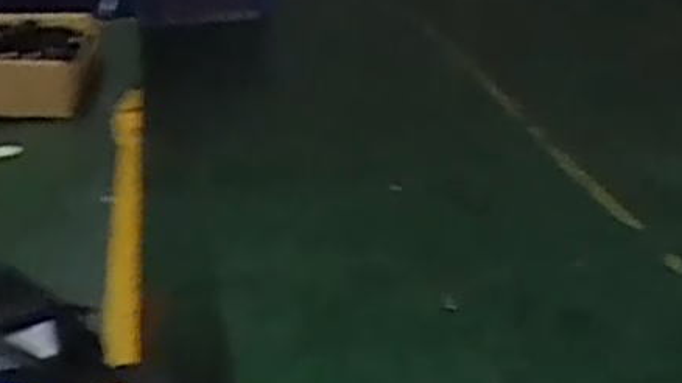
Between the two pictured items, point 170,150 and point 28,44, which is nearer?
point 28,44

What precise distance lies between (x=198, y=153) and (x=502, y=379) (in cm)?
76.7

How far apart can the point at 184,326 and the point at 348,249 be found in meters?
0.43

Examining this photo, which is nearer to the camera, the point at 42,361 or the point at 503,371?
the point at 42,361

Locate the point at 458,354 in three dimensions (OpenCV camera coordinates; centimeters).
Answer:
(23.7, 32.9, 186.7)

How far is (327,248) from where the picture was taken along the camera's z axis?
200.6cm

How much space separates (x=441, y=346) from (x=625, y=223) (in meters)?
0.63

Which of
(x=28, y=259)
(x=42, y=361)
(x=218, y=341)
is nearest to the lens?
(x=42, y=361)

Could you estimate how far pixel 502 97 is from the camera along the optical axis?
264.1 cm

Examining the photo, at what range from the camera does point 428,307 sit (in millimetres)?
1898

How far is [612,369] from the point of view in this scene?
1829 millimetres

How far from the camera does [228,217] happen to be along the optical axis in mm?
1997

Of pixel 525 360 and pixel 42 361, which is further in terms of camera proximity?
pixel 525 360

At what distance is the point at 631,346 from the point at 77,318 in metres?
1.48

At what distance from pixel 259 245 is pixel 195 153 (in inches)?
10.00

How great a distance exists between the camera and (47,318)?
0.58m

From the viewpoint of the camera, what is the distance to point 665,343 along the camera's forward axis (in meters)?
1.83

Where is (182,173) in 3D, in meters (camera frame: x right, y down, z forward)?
(-0.334, -0.038, 1.943)

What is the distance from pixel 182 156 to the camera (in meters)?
1.93

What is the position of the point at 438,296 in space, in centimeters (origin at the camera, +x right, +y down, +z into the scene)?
(20.3, 21.9, 192.6)

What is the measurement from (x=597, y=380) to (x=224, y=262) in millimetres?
840

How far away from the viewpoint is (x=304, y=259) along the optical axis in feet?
6.62

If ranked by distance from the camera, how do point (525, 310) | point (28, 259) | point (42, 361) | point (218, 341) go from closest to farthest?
point (42, 361)
point (28, 259)
point (218, 341)
point (525, 310)
